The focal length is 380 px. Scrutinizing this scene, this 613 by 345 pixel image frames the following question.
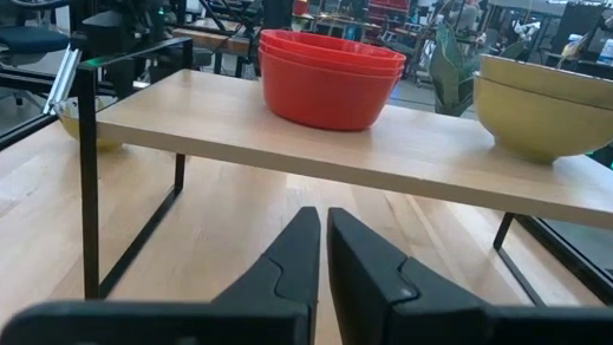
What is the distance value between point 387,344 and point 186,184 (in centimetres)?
45.4

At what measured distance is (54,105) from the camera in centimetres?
62.9

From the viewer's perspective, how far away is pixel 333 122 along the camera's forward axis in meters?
0.301

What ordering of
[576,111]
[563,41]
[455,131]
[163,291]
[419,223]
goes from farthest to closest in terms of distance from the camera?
[563,41], [419,223], [455,131], [163,291], [576,111]

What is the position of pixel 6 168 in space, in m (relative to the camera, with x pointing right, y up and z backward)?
(-0.365, 0.005, -0.442)

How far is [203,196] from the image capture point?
467 mm

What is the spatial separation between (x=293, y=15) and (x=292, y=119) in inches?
17.62

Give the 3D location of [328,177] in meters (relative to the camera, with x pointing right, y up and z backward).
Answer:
(0.014, -0.003, -0.249)

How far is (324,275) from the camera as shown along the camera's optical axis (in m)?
0.377

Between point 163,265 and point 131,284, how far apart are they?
0.034 meters

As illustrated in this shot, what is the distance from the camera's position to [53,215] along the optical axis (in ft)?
1.232

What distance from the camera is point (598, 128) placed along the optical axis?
0.280m

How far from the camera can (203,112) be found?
11.41 inches

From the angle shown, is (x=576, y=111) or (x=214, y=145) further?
(x=576, y=111)

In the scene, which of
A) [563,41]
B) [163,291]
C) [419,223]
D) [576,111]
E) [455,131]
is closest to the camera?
[576,111]

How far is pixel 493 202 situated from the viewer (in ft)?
0.825

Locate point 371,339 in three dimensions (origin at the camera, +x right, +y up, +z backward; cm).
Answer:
(1.2, -3.0, -7.0)

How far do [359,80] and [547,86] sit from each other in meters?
0.132

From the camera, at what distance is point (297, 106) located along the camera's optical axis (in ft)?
0.976

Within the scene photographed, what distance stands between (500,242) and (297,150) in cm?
36.4

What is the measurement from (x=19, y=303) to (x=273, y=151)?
0.226m

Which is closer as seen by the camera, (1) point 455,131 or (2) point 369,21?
(1) point 455,131
